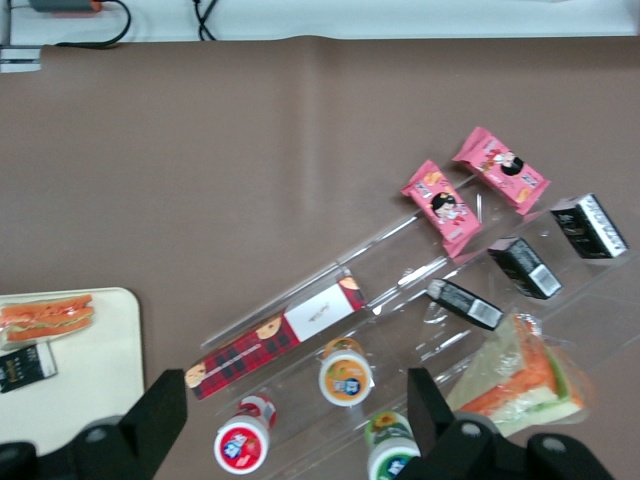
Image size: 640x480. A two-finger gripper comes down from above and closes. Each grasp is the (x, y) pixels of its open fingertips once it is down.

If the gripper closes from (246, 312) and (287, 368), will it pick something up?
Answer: Yes

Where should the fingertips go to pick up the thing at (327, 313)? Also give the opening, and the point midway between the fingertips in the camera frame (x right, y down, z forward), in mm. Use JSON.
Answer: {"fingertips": [[265, 310], [291, 355]], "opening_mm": 66, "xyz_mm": [-58, 118, 490]}

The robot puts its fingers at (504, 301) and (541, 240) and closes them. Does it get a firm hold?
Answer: Yes

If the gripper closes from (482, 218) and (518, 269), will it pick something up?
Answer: No

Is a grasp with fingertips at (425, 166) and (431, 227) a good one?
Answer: No

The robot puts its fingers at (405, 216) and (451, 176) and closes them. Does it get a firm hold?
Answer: Yes

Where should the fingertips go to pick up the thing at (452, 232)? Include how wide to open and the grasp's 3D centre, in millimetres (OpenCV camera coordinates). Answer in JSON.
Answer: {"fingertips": [[415, 227], [456, 186]], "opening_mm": 81, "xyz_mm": [155, -47, 536]}

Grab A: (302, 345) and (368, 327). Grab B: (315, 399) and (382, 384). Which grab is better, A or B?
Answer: B

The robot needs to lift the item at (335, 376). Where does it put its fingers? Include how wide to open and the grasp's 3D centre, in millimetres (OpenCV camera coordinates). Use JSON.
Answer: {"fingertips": [[311, 374], [379, 369]], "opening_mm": 76, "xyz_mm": [23, 146, 427]}

